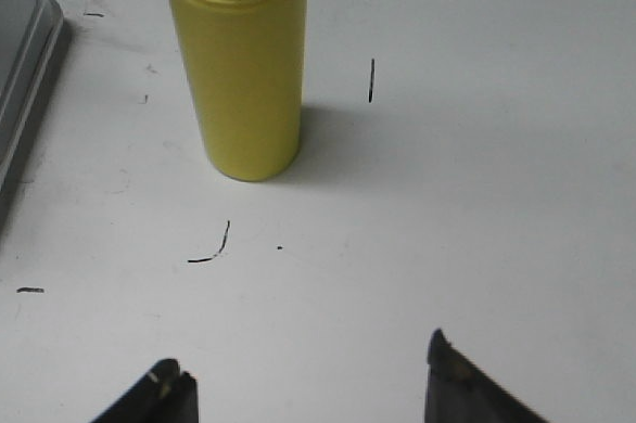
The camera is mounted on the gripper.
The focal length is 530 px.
How far do the arm's fingertips sit from the bottle @ [242, 46], in centimeters?
17.6
